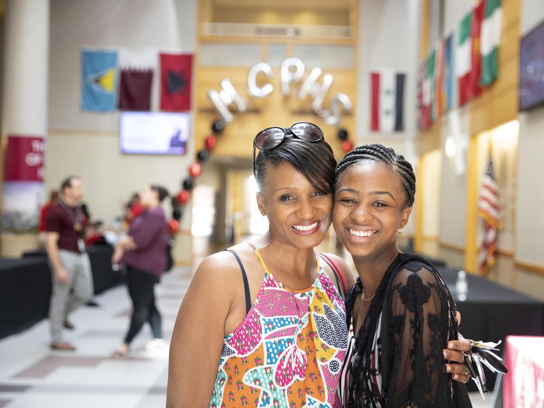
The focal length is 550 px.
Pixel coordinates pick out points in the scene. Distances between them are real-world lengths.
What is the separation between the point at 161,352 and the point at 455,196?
8.13 m

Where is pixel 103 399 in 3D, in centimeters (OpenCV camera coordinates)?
(-144, 166, 467)

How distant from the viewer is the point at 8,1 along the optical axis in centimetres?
1029

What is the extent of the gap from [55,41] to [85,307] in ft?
33.0

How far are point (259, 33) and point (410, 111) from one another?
492cm

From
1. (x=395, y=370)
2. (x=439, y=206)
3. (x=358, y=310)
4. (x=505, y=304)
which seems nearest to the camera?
(x=395, y=370)

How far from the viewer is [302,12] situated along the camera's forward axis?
21219mm

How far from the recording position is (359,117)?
1590 centimetres

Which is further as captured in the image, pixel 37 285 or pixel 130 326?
pixel 37 285

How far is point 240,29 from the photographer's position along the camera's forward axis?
52.2ft

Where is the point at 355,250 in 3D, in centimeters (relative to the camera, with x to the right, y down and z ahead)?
(25, 14, 162)

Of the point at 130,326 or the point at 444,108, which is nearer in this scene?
the point at 130,326

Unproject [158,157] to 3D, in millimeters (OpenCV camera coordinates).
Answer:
(-3264, -1354, 15852)

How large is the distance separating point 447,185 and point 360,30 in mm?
5848

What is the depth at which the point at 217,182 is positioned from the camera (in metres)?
21.8

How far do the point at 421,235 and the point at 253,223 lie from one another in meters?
13.7

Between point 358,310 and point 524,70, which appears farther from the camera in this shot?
point 524,70

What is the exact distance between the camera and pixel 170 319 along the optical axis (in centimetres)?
812

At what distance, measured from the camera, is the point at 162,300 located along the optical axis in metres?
9.76

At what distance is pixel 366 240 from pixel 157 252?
15.0 ft

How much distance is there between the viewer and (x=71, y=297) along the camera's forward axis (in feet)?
23.4

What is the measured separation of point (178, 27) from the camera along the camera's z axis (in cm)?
1582

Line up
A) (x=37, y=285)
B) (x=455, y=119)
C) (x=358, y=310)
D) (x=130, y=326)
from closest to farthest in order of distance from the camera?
1. (x=358, y=310)
2. (x=130, y=326)
3. (x=37, y=285)
4. (x=455, y=119)
